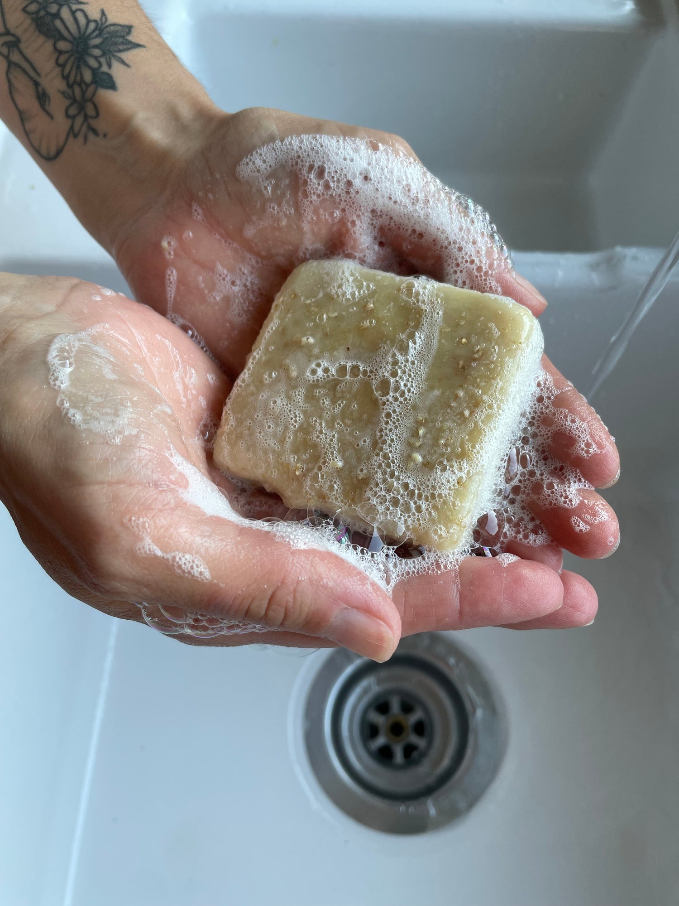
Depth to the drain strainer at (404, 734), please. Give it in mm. About 525 mm.
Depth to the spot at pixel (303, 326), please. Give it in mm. About 444 mm.
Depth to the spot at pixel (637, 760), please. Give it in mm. About 503 mm.
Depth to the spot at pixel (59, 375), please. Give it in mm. About 373 mm.
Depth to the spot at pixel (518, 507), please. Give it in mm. About 464 mm.
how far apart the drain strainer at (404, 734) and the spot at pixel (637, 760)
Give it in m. About 0.126 m.
